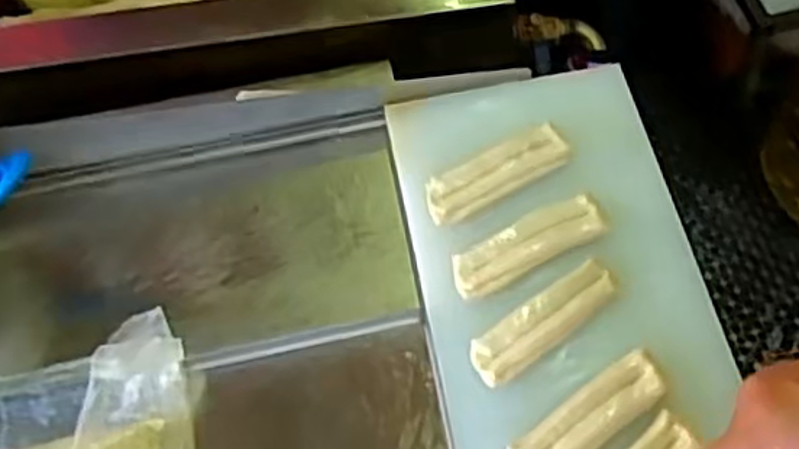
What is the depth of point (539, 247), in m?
0.611
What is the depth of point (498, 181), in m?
0.635
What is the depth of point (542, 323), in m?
0.579
